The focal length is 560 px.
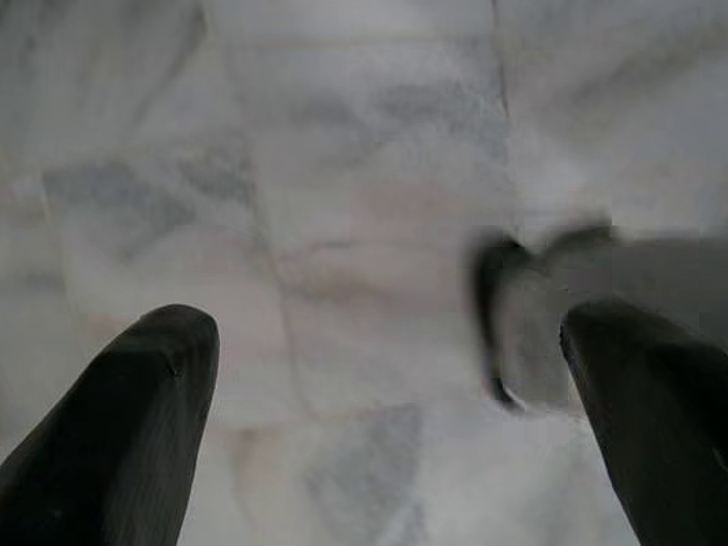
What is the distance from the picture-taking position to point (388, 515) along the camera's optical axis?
2.209ft

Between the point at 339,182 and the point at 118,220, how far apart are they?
0.855 feet

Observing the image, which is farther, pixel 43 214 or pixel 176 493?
pixel 43 214

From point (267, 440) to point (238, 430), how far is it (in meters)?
0.037

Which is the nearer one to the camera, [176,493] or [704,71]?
[176,493]

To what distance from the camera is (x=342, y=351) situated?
0.640 meters

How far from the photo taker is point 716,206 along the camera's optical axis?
58.1 centimetres

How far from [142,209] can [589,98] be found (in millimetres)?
495

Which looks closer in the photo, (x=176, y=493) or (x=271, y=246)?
(x=176, y=493)

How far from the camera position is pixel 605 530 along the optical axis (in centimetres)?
65.2

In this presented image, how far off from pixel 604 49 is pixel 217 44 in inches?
15.61

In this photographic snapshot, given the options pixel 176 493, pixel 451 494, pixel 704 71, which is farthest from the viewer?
pixel 451 494

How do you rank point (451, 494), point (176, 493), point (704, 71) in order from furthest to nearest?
1. point (451, 494)
2. point (704, 71)
3. point (176, 493)

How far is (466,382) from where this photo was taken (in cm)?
64.1

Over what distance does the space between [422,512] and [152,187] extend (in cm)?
49.9

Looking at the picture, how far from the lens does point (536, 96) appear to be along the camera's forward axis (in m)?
0.575

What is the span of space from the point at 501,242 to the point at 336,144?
207 mm

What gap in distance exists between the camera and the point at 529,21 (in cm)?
56.3

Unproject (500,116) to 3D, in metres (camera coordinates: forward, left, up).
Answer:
(0.581, -0.143, 0.162)

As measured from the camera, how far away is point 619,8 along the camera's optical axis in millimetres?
554

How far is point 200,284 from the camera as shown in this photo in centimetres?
64.0

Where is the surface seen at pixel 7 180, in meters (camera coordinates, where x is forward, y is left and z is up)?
(0.644, 0.414, 0.107)

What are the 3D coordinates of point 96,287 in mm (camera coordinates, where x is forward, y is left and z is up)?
(655, 316, -17)
